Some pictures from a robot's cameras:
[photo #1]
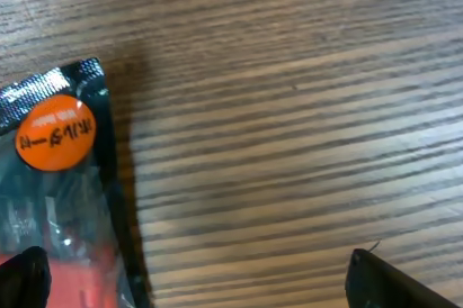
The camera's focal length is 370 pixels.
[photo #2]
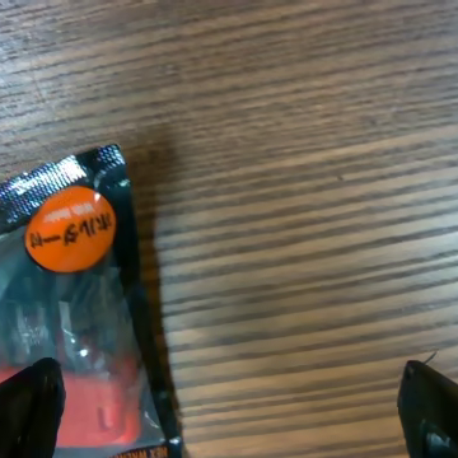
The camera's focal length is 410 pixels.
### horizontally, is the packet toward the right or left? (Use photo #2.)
left

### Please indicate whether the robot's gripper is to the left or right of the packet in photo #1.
right

